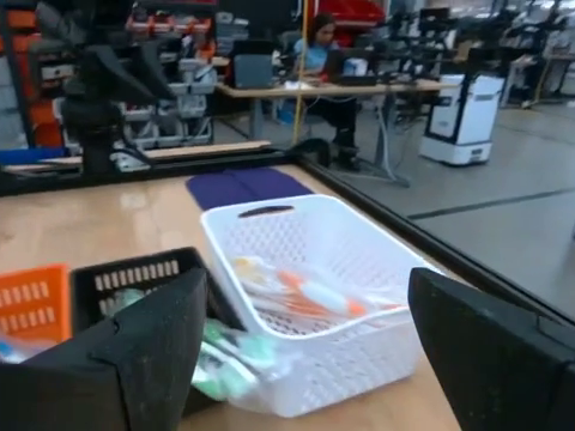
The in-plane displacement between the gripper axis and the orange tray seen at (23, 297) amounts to 8.7 inches to the left and 4.9 inches down.
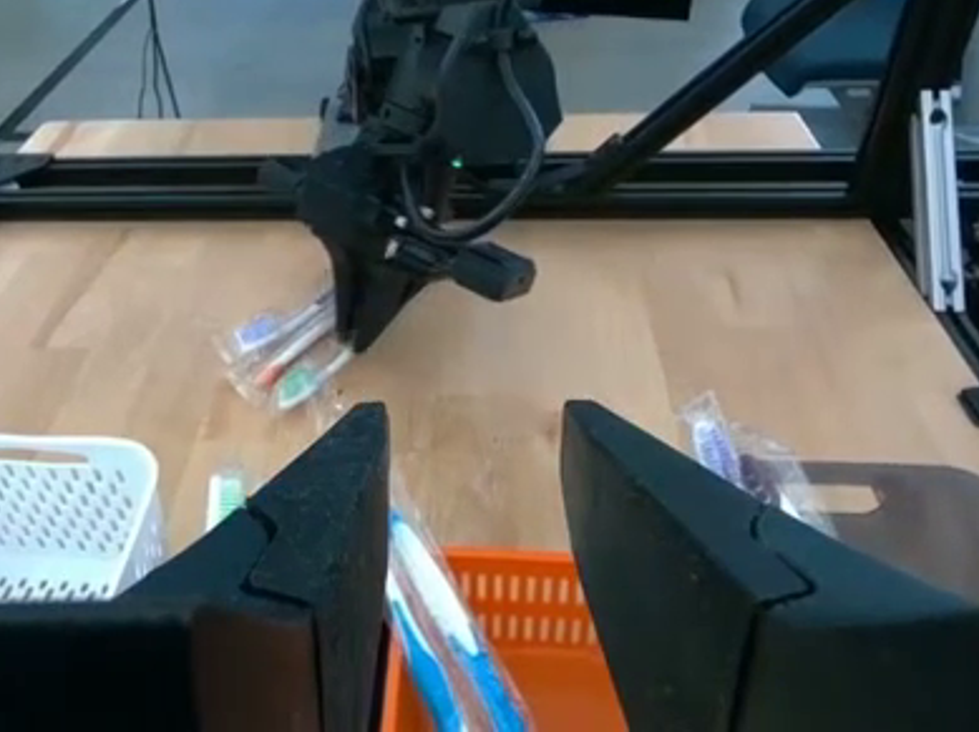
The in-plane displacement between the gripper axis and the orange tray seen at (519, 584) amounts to 1.7 inches to the right and 7.2 inches down.
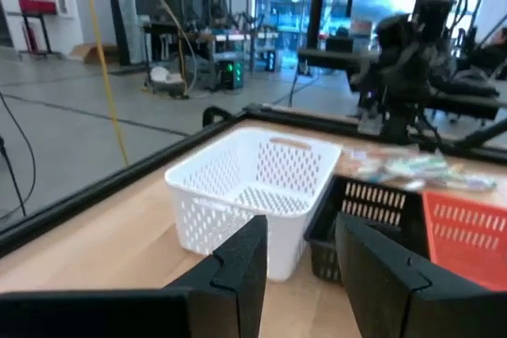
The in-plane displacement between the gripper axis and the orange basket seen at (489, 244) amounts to 9.7 inches to the right and 5.7 inches down.
